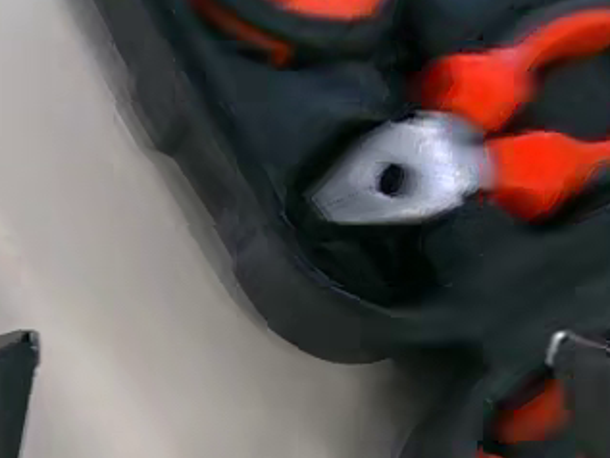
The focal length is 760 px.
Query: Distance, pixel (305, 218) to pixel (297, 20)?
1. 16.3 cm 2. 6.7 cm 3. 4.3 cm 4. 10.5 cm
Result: 3.
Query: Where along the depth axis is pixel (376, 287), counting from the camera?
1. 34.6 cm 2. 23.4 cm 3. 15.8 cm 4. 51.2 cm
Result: 3.
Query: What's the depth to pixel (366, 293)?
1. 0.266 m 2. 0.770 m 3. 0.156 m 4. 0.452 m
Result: 3.
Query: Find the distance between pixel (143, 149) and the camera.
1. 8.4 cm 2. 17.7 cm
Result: 2.
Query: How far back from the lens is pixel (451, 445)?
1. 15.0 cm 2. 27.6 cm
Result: 1.
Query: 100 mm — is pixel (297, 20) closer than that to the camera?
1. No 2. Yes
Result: 1.
